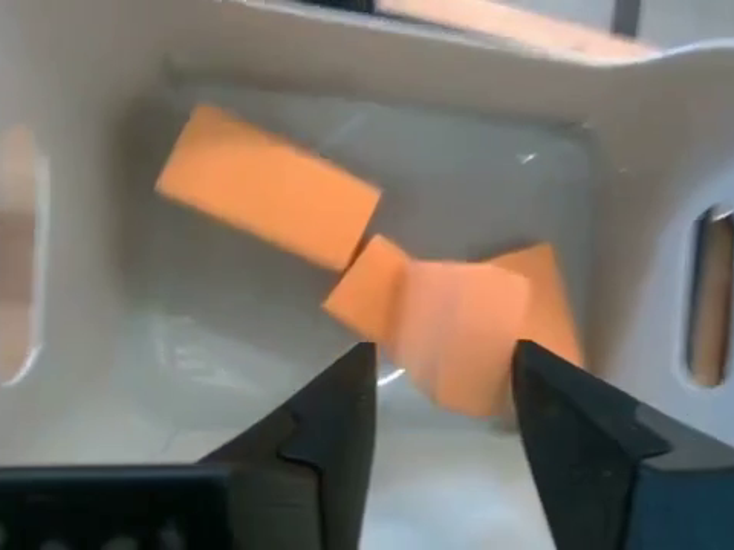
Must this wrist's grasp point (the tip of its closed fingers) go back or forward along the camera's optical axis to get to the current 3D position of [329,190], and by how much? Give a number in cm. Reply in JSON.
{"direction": "forward", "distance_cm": 5.0}

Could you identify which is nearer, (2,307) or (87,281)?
(87,281)

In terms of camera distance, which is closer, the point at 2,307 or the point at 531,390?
the point at 531,390

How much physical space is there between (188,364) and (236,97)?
99 millimetres

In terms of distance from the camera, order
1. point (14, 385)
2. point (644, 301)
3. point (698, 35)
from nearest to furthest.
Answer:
point (14, 385)
point (644, 301)
point (698, 35)

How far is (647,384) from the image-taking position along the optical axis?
0.561ft

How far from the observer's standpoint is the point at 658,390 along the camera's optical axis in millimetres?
166

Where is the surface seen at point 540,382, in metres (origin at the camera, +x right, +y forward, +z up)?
(0.031, 0.085, -0.019)

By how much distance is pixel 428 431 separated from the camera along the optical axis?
0.204m

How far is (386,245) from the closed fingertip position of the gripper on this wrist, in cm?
6.6

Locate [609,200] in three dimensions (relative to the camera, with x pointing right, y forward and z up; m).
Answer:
(0.100, 0.196, 0.030)

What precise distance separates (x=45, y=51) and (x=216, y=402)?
12.4cm

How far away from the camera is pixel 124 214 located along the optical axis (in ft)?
0.590

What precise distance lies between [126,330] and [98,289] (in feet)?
0.079

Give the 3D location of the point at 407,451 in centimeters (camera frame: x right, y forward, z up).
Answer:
(1.7, 20.2, -7.3)

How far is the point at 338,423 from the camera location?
0.228 feet

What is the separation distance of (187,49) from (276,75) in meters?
0.029

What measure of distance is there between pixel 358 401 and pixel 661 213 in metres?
0.145

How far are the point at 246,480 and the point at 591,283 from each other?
0.195 metres

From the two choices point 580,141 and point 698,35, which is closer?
point 580,141

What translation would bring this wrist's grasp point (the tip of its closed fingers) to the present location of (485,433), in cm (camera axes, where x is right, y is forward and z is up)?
(3.2, 10.0, -4.9)

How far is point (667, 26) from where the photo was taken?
3.854ft

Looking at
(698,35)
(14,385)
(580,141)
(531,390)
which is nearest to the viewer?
(531,390)

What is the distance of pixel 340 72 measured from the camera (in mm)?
163

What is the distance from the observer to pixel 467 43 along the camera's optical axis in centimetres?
13.7

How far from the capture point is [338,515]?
70 millimetres

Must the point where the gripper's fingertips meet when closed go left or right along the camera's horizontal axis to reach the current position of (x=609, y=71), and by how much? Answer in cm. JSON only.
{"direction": "right", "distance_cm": 5.4}
